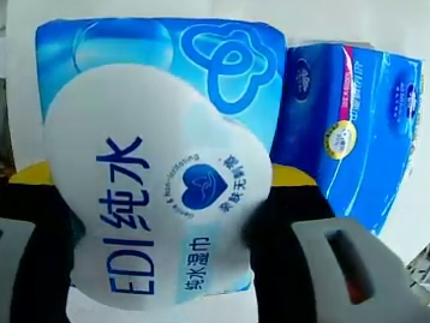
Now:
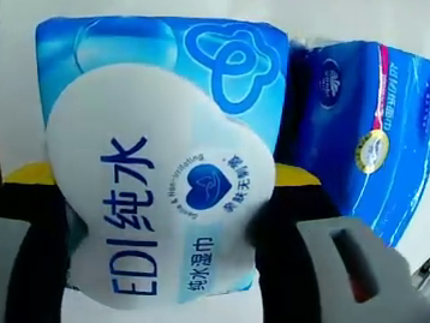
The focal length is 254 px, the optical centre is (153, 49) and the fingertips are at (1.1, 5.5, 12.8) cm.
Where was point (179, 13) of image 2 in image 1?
[174, 14]
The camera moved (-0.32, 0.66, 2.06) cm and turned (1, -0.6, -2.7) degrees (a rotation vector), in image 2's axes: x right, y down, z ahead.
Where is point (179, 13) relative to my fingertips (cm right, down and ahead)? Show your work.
In image 1: (174, 14)
Lens distortion: small
Corrected for the turn = (174, 14) rotated by (-1, 0.6, 2.7) degrees = (178, 20)
Parallax in y = 20 − 13 = 7 px, too small to triangulate
Depth ≈ 13.8 cm
Right of the camera = (x − centre x) × depth ÷ focal length = (179 − 153) × 13.8 ÷ 254 = 1.4 cm
Down from the camera = (y − centre y) × depth ÷ focal length = (13 − 49) × 13.8 ÷ 254 = -2.0 cm
Offset = (right, down, depth) − fingertips = (1.4, -2.0, 13.8) − (1.1, 5.5, 12.8) = (0.3, -7.5, 1.0) cm
Between the fingers? no
